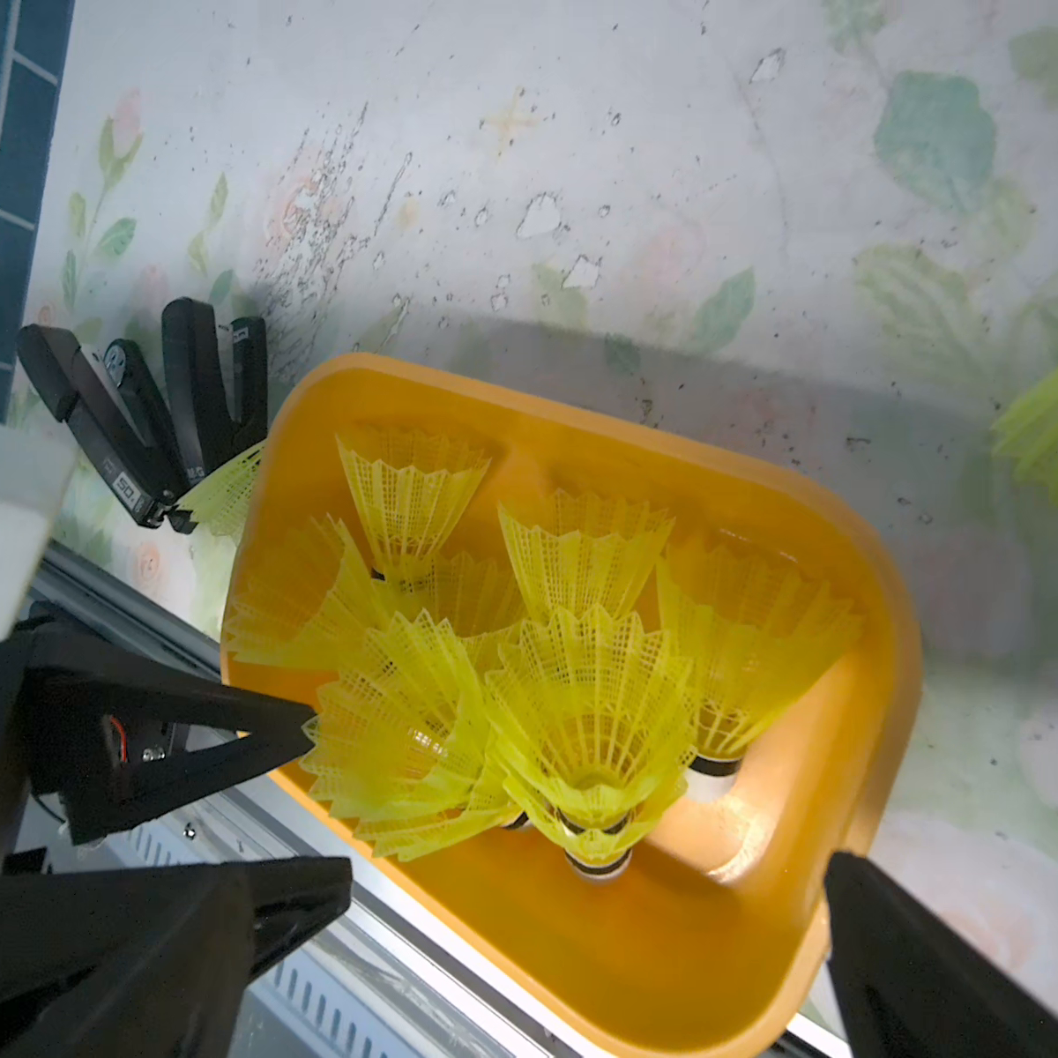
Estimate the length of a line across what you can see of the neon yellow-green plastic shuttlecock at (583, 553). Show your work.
True size ≈ 5.1 cm
Edges: (511, 557), (661, 550)
Size in pixels = sqrt((661 - 511)^2 + (557 - 550)^2) = 150 px
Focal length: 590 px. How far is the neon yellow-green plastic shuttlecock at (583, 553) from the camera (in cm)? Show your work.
Distance = focal length * true size / size in pixels = 590 * 5.1 / 150 = 20.1 cm
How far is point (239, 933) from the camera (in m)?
0.091
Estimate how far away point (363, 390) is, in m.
0.241
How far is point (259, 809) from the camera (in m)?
0.343
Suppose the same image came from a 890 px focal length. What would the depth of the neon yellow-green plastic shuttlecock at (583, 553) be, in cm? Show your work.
Distance = focal length * true size / size in pixels = 890 * 5.1 / 150 = 30.3 cm
